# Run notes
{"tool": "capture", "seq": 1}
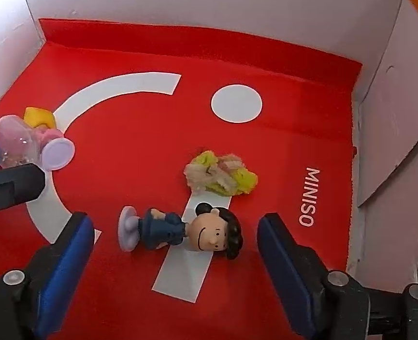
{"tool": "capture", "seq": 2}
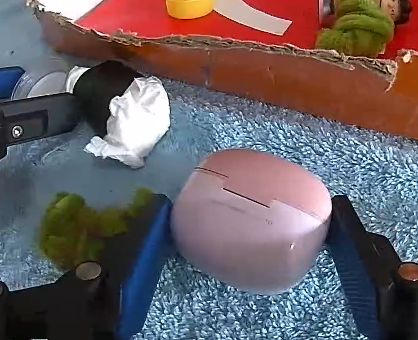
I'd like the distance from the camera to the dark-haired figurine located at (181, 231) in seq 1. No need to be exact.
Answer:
127 mm.
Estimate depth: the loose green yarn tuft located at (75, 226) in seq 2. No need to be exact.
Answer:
123 mm.
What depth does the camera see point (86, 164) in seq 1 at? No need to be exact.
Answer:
162 mm.
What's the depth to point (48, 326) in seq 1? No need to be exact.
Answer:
63 mm.
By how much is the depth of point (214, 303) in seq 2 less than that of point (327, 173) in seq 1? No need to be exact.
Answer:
44 mm.
